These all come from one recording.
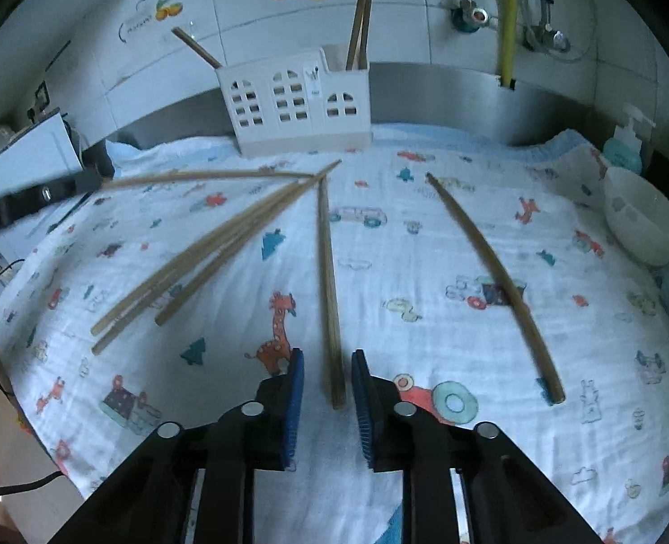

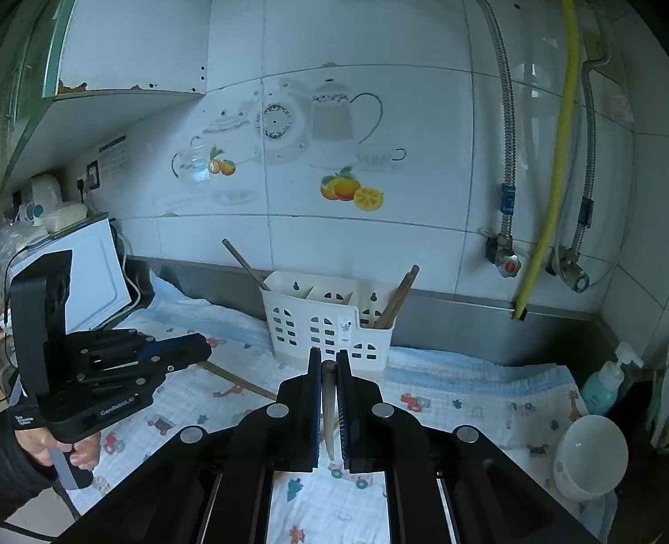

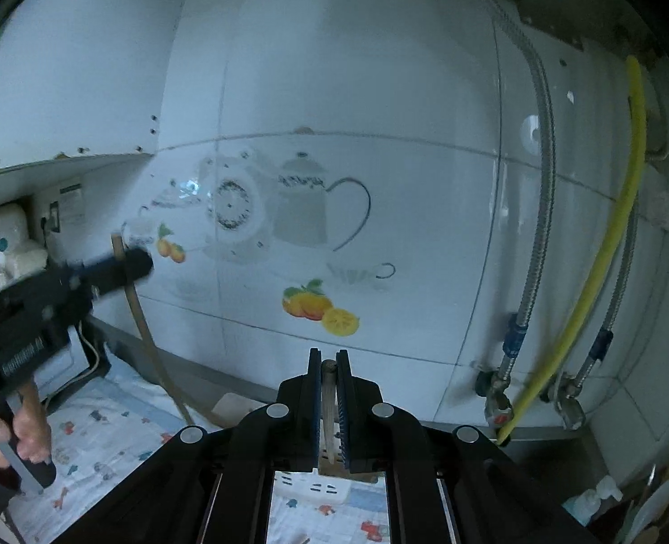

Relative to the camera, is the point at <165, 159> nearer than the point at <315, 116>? No
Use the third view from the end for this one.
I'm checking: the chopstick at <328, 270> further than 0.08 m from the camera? Yes
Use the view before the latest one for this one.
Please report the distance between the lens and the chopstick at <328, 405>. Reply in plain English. Approximately 0.117 m.
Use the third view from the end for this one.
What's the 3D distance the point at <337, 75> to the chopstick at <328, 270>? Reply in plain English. 0.247 m
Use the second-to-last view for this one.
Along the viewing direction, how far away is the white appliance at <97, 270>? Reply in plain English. It's roughly 0.485 m from the lens.
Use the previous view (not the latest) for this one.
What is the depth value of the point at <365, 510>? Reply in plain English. Somewhere near 0.218 m.
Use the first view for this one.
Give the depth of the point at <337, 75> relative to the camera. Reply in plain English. About 0.265 m.
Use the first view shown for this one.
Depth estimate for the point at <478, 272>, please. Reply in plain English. Maybe 0.165 m.
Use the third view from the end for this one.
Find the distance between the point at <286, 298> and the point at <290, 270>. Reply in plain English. Around 0.024 m, point to point.
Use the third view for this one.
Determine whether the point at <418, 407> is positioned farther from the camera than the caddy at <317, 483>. Yes
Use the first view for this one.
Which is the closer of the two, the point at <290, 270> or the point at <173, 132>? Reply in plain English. The point at <290, 270> is closer.
